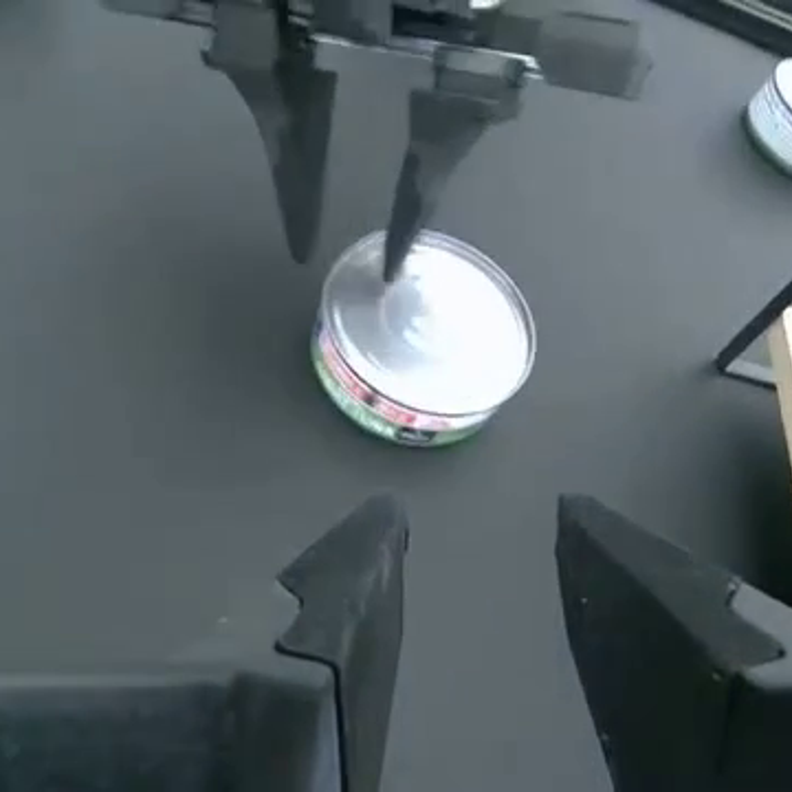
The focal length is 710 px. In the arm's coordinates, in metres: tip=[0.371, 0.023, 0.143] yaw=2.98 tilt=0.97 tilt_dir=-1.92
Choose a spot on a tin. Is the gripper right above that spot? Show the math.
Tin: at (423, 337)
Going straight down, the gripper lands at: (328, 698)
Error right in the picture: about 0.020 m
Error up in the picture: about 0.122 m
Picture right, in the arm's axes = (cos(yaw), sin(yaw)) = (cos(2.98), sin(2.98)) = (-0.987, 0.161)
Picture up, in the arm's axes = (-sin(yaw), cos(yaw)) = (-0.161, -0.987)
Move = error right * picture right + error up * picture up = 0.020 * (-0.987, 0.161) + 0.122 * (-0.161, -0.987) = (-0.039, -0.117) m
New position = tip + move = (0.371, 0.023) + (-0.039, -0.117) = (0.332, -0.094) m
Distance to move = sqrt((-0.039)^2 + (-0.117)^2) = 0.123 m
Lined up (within 0.02 m)? 0.123 >= 0.02, so no
